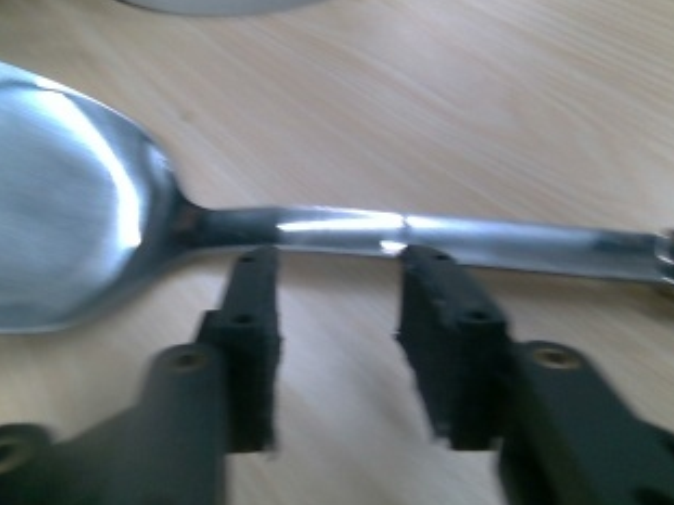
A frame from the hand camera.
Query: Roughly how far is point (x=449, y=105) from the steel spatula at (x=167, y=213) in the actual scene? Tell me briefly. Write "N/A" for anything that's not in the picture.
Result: Point (x=449, y=105) and the steel spatula at (x=167, y=213) are 11.7cm apart.
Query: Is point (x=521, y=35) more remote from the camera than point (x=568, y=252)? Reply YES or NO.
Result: YES
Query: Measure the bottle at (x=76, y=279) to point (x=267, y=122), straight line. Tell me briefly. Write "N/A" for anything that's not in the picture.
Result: N/A
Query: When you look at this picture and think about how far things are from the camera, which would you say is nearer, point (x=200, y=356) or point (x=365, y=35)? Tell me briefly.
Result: Comparing how far point (x=200, y=356) and point (x=365, y=35) are from the camera, the nearer is point (x=200, y=356).
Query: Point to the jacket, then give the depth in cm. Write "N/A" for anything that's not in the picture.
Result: N/A
